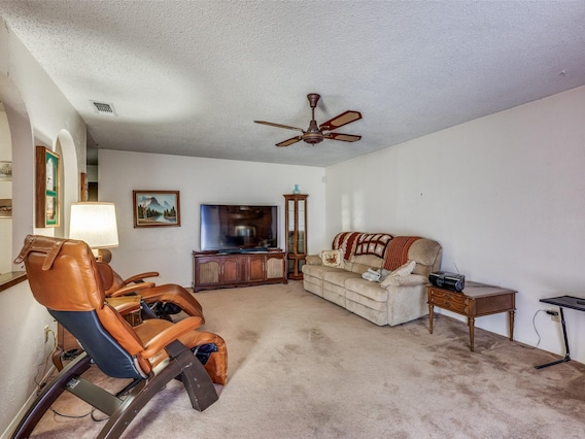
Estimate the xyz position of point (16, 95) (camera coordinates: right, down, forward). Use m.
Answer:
(-1.80, -0.81, 1.96)

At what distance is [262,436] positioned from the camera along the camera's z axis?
72.9 inches

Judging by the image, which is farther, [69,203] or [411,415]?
[69,203]

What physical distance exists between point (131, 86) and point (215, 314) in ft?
9.36

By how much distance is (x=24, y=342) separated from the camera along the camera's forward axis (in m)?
1.99

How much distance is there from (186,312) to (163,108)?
229 centimetres

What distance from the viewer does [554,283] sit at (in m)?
3.00

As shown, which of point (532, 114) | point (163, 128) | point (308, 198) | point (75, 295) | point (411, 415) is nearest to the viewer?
point (75, 295)

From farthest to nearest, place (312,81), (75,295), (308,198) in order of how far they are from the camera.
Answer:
(308,198) → (312,81) → (75,295)

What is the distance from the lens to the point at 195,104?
3.20 meters

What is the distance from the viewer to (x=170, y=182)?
220 inches

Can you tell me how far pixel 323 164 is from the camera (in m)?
6.53

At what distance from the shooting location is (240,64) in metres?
2.36

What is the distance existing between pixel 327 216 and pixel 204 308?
3.54m

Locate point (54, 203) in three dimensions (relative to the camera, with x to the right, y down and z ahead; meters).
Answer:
(-2.03, -0.13, 2.55)

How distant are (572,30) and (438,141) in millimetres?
2221

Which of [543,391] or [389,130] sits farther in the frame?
[389,130]

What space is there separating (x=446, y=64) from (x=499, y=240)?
7.06 ft

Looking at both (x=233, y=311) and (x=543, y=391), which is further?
(x=233, y=311)

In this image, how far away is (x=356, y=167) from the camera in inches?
229

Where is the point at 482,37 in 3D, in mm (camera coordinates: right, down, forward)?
(1253, -1199, 2022)

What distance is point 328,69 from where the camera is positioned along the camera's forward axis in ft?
7.96

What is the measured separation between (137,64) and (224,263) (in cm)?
367
